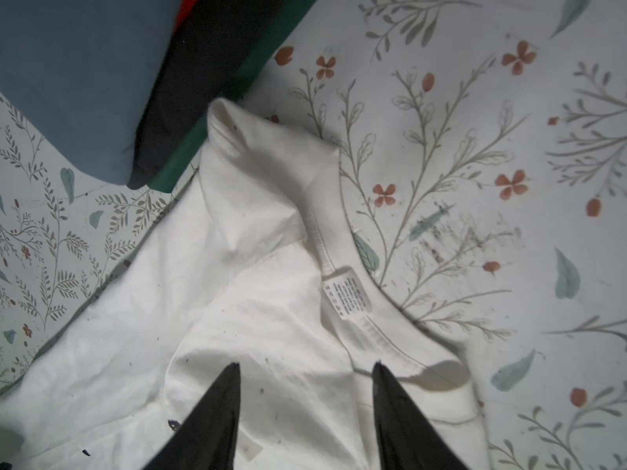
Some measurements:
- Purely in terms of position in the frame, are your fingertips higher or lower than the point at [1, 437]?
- Higher.
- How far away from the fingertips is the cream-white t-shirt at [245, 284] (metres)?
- 0.099 m.
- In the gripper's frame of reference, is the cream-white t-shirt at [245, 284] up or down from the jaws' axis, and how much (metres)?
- Down: 0.027 m.
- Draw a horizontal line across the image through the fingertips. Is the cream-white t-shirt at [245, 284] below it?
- No.
